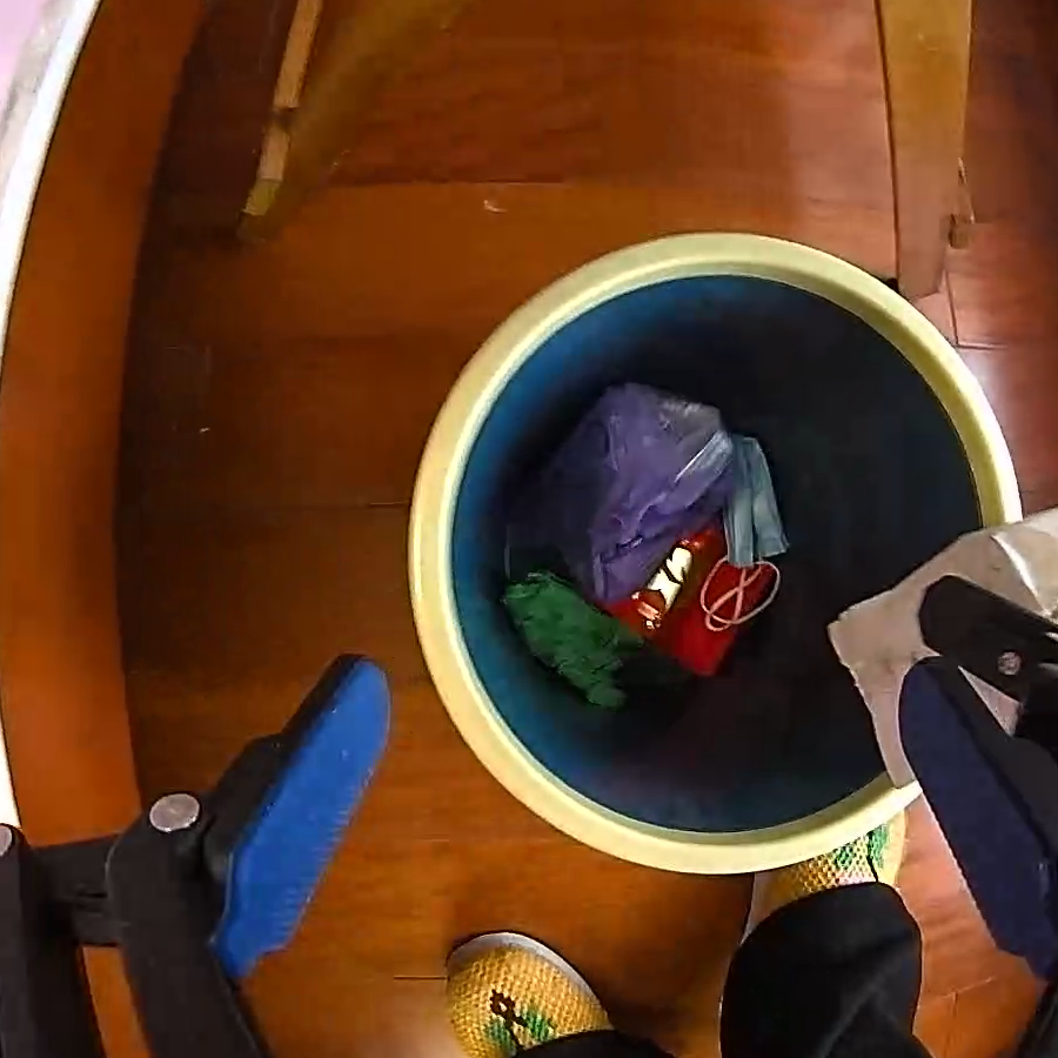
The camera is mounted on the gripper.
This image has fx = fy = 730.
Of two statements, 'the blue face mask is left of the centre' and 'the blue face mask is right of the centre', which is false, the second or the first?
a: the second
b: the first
b: the first
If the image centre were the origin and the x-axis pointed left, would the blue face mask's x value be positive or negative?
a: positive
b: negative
b: negative
